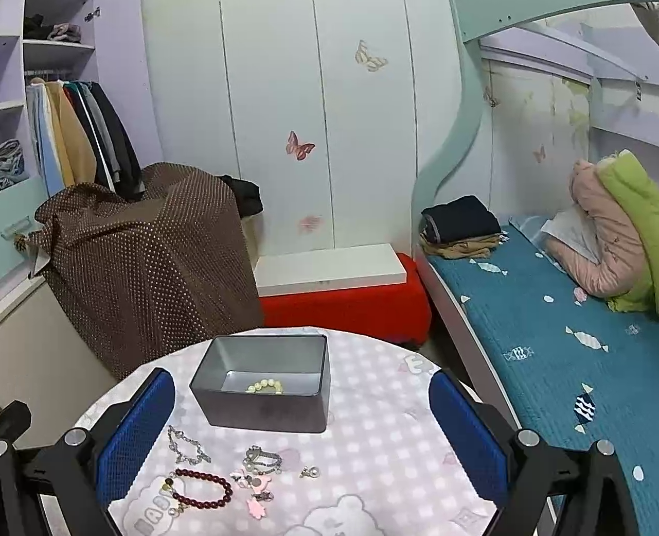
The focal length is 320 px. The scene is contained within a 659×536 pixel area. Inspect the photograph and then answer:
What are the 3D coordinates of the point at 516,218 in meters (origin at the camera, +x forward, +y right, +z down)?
(1.432, 0.975, -0.265)

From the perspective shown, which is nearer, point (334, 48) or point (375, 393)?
point (375, 393)

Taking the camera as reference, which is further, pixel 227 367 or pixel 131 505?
pixel 227 367

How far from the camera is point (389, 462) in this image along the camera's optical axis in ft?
0.897

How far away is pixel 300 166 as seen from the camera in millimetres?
1330

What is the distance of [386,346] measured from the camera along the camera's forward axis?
430mm

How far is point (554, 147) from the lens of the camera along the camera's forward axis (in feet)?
4.165

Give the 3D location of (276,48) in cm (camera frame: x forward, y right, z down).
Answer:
(108.4, -19.7, -92.1)

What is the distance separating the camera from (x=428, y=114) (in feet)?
4.051

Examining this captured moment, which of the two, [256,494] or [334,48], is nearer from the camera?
[256,494]

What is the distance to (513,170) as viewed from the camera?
1337 millimetres

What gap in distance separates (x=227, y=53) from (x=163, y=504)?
4.771 ft

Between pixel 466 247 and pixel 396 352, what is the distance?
916mm

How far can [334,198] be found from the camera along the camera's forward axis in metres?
1.402

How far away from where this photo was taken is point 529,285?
1.005 m

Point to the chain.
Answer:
(187, 447)

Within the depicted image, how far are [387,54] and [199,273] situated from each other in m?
1.145

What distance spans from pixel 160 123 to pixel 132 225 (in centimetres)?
80.4

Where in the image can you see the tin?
[266, 387]
